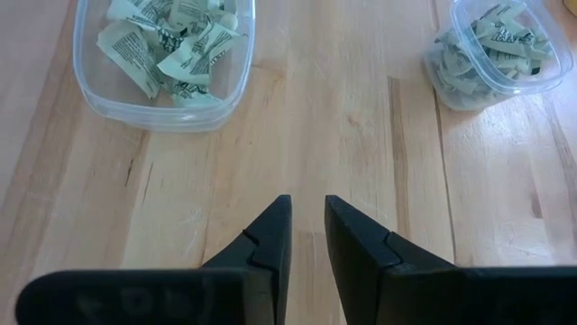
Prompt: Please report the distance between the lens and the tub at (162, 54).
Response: About 19.0 cm.

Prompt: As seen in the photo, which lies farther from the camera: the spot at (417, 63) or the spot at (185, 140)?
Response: The spot at (417, 63).

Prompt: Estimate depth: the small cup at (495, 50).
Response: About 21.8 cm.

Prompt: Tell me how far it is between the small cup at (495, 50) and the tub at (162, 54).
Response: About 23.9 cm.

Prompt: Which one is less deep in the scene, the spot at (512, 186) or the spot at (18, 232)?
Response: The spot at (18, 232).

